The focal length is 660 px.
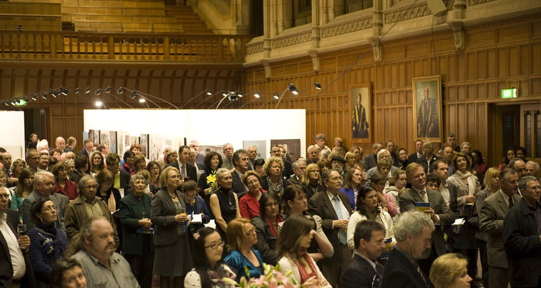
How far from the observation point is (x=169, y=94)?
22.7m

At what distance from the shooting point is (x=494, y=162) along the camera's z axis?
12.5 metres

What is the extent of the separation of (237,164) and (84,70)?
14.5 m

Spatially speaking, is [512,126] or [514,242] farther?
[512,126]

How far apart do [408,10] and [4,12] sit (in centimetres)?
1371

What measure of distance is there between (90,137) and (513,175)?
40.7 ft

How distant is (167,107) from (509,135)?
12.9 meters

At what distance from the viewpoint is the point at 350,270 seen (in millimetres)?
4102

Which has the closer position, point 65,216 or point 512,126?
point 65,216

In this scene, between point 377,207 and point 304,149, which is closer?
point 377,207

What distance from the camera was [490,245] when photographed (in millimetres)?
6395

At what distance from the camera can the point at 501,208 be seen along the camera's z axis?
20.9ft

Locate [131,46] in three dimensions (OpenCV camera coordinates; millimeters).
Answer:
(-4612, -3236, 21906)

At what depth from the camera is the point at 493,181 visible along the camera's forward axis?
702cm

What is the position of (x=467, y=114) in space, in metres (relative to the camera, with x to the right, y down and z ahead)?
(3.86, -0.58, 12.95)

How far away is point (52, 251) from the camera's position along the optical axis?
5.37m

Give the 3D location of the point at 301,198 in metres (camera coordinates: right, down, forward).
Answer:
(0.28, 0.48, 5.86)

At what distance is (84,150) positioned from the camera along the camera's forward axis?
44.5 ft

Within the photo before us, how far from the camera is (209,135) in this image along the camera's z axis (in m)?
11.8

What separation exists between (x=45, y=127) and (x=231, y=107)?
6336 mm

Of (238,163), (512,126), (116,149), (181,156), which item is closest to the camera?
(238,163)

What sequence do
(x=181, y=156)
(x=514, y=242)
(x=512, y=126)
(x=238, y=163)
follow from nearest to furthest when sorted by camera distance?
(x=514, y=242)
(x=238, y=163)
(x=181, y=156)
(x=512, y=126)

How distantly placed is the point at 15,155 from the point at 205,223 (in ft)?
28.4
